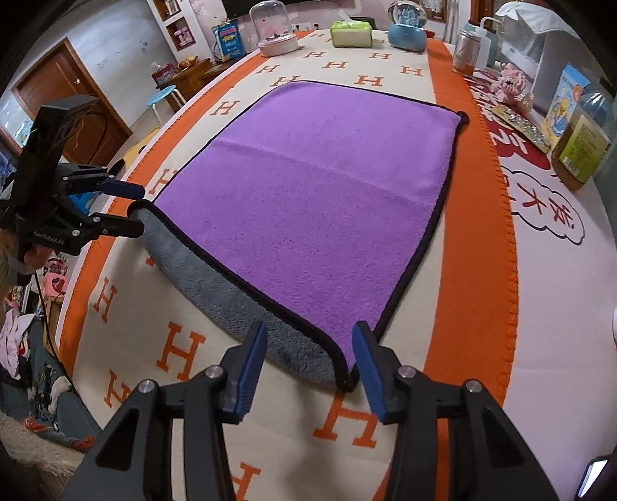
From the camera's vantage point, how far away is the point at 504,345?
129 mm

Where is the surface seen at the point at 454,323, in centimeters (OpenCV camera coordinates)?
(10.5, 4.3, 14.5)

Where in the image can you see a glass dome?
[273,28]

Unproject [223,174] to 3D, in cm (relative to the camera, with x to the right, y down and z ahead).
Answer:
(-9.6, -10.0, 23.5)

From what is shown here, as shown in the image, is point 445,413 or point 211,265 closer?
point 445,413

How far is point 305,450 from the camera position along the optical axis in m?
0.127

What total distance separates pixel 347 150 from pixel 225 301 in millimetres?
182

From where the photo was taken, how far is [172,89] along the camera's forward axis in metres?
1.313

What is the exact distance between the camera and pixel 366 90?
0.267m

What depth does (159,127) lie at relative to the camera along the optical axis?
97.8 centimetres

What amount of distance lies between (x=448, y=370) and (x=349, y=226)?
0.440ft

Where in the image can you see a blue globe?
[408,20]

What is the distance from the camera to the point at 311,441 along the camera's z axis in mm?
130

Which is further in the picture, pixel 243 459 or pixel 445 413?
pixel 243 459

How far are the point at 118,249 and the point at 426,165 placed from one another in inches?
14.69

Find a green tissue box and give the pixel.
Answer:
(351, 33)

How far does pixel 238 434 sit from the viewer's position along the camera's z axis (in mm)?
137

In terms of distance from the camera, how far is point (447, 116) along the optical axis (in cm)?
21.7

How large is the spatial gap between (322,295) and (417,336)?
74 millimetres

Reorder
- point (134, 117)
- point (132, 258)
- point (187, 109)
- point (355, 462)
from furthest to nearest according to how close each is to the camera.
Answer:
point (134, 117), point (187, 109), point (132, 258), point (355, 462)
